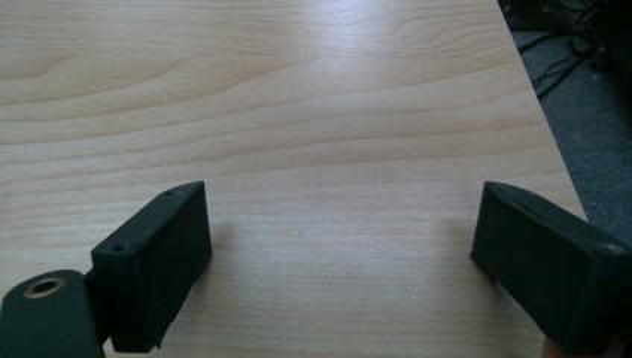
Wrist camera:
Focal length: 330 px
Guess how far the table near [298, 90] is from the lens. (in centimetres) Number only.
Answer:
13.2
Say which is nearer to the lens: the point at [94, 197] or the point at [605, 276].
Answer:
point at [605, 276]
Which lies at the greater depth: the point at [532, 139] or the point at [586, 51]?
Answer:
point at [586, 51]
Judging from the image, how far is the point at [94, 197] from the table near [298, 90] in centimetres? Number only.
Answer:
8.4
Estimate depth: the point at [122, 48]. (in centimetres) Number only.
Answer:
14.4
